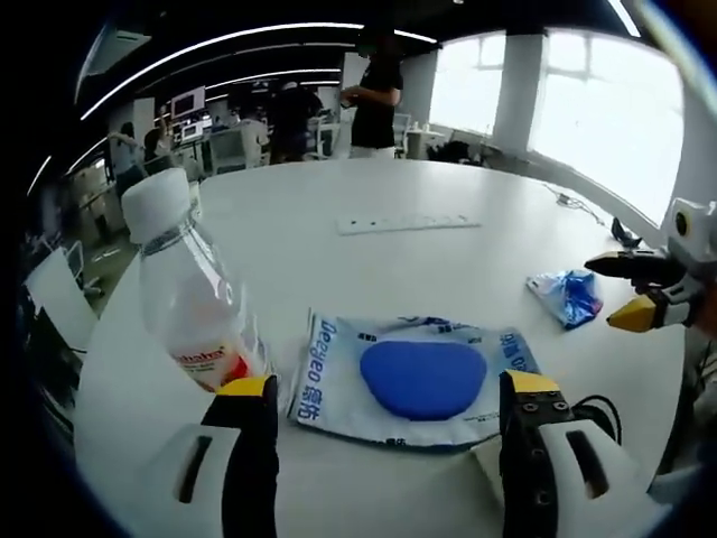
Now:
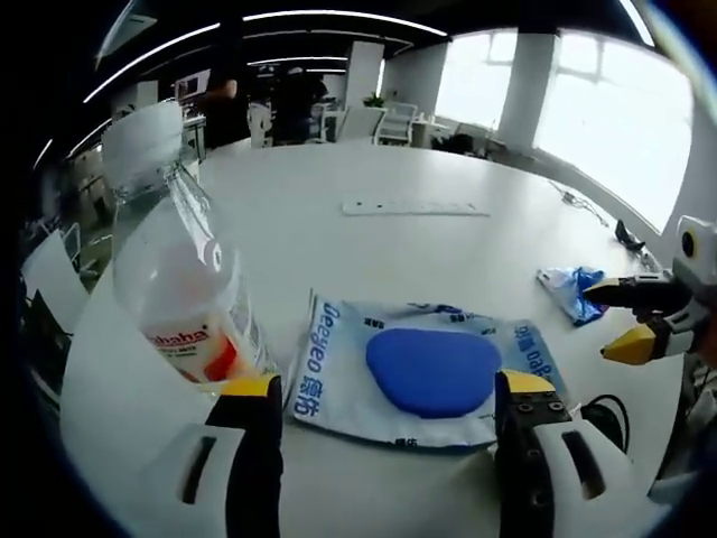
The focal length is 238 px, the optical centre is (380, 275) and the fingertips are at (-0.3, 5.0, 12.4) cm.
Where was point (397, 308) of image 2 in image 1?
[388, 322]
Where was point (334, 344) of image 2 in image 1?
[331, 357]
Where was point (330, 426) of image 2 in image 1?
[329, 428]
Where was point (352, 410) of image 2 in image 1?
[348, 415]
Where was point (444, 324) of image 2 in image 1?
[432, 335]
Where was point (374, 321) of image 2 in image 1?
[367, 335]
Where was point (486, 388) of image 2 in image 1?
[472, 392]
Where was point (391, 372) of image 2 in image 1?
[383, 381]
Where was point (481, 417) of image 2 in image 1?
[466, 419]
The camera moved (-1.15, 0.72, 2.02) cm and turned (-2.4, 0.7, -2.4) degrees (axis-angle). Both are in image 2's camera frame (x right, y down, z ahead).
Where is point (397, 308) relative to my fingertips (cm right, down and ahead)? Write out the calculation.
Match in image 1: (388, 322)
Lens distortion: small
Corrected for the turn = (388, 322) rotated by (2.4, -0.7, 2.4) degrees = (383, 312)
Disparity in x = 383 - 397 = -14 px
Pixels from centre = 383 - 380 = 3 px
Depth = (focal length * move right - pixels from centre * move ahead) / disparity = (238 * (-1.15) - 3 * 2.02) / (-14) = (-273.7 - 6.06) / (-14) = -279.76 / (-14) = 20.0 cm
Right of the camera = (x - centre x) * depth / focal length = (397 - 380) * 20.0 / 238 = 1.4 cm
Down from the camera = (y - centre y) * depth / focal length = (308 - 275) * 20.0 / 238 = 2.8 cm
Offset = (right, down, depth) - fingertips = (1.4, 2.8, 20.0) - (-0.3, 5.0, 12.4) = (1.7, -2.2, 7.6) cm
Between the fingers? no
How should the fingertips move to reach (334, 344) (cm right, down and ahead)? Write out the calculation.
Match in image 1: (331, 357)
Lens distortion: small
Corrected for the turn = (331, 357) rotated by (2.4, -0.7, 2.4) degrees = (325, 344)
Disparity in x = 325 - 334 = -9 px, too small to triangulate
Depth ~ 17.4 cm
Right of the camera ~ -3.6 cm
Down from the camera ~ 5.3 cm
Offset = (right, down, depth) - fingertips = (-3.6, 5.3, 17.4) - (-0.3, 5.0, 12.4) = (-3.3, 0.3, 5.0) cm
Between the fingers? no
